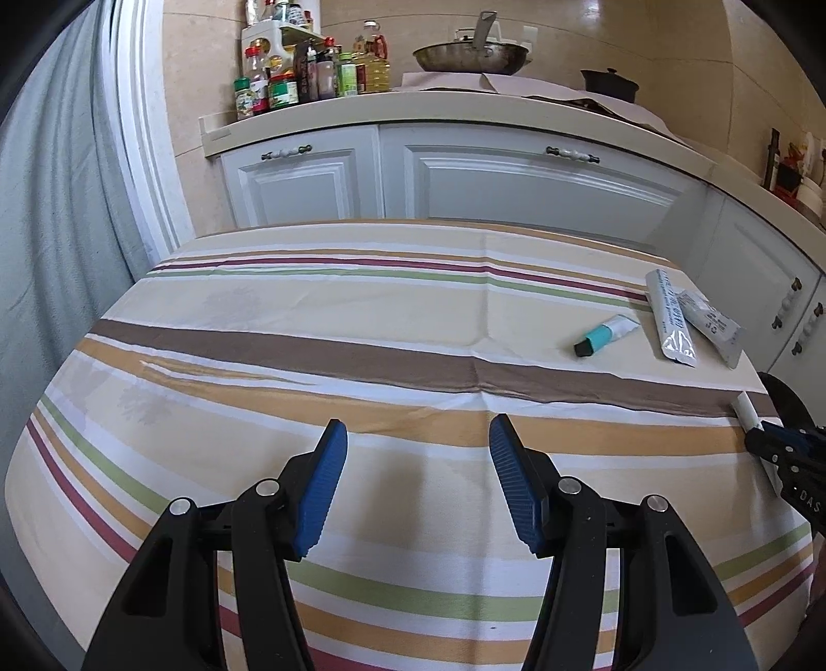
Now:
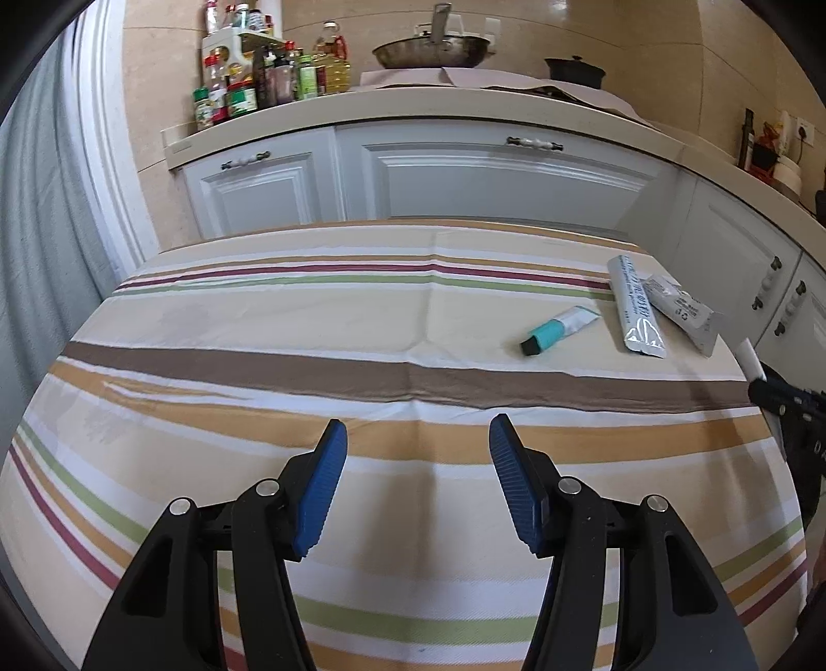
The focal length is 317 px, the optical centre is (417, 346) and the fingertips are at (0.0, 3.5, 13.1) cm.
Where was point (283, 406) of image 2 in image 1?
[351, 393]
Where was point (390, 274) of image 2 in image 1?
[445, 273]
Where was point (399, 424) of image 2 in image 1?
[468, 414]
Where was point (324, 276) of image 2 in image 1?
[380, 270]
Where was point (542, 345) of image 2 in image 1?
[594, 347]
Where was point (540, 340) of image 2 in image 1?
[593, 343]
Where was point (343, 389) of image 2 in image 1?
[411, 379]
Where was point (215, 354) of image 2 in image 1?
[272, 339]
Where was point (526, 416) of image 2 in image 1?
[582, 411]
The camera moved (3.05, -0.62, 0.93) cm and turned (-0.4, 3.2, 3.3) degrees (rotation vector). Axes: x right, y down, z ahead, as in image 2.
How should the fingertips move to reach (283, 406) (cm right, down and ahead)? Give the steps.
In image 1: (351, 393)
Lens distortion: too large to triangulate
Depth ≈ 17.2 cm
Right of the camera ≈ -7.9 cm
Down from the camera ≈ 3.5 cm
Offset = (right, down, depth) − fingertips = (-7.9, 3.5, 17.2) − (0.0, 3.5, 13.1) = (-7.9, 0.0, 4.1) cm
Between the fingers? no
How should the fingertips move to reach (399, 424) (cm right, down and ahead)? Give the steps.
In image 1: (468, 414)
Lens distortion: small
Corrected for the turn = (468, 414) rotated by (0.4, -3.2, -3.3) degrees = (454, 409)
Shift in x = 454 − 399 = 55 px
Pixels from centre = 454 − 417 = 37 px
Depth = (focal length × move right − pixels from centre × move ahead) / shift = (317 × 3.05 − 37 × 0.93) / 55 = (966.85 − 34.41) / 55 = 932.44 / 55 = 17.0 cm
Right of the camera = (x − centre x) × depth / focal length = (399 − 417) × 17.0 / 317 = -1.0 cm
Down from the camera = (y − centre y) × depth / focal length = (424 − 346) × 17.0 / 317 = 4.2 cm
Offset = (right, down, depth) − fingertips = (-1.0, 4.2, 17.0) − (0.0, 3.5, 13.1) = (-1.0, 0.7, 3.9) cm
Between the fingers? no
